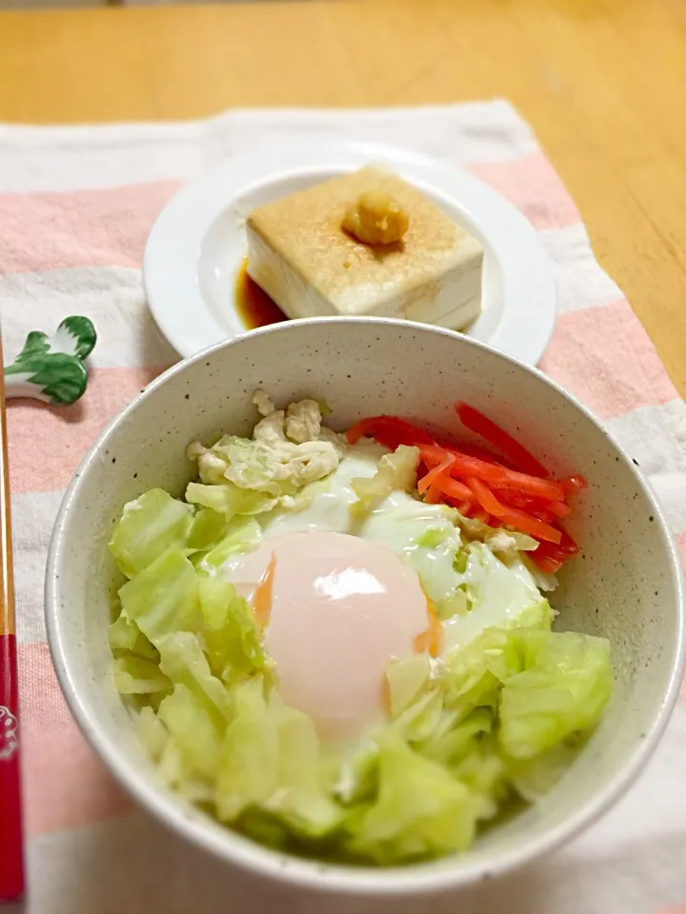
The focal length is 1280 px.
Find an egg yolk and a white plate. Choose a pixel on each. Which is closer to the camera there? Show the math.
Egg yolk: pixel (337, 624), depth ≈ 30.3 cm
White plate: pixel (280, 171), depth ≈ 48.6 cm
Compare the depths: 30.3 < 48.6
Closer to the camera: egg yolk
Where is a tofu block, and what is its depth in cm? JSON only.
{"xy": [358, 268], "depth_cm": 42.5}
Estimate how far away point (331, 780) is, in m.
0.28
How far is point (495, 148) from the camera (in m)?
0.54
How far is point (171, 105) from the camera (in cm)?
54.2
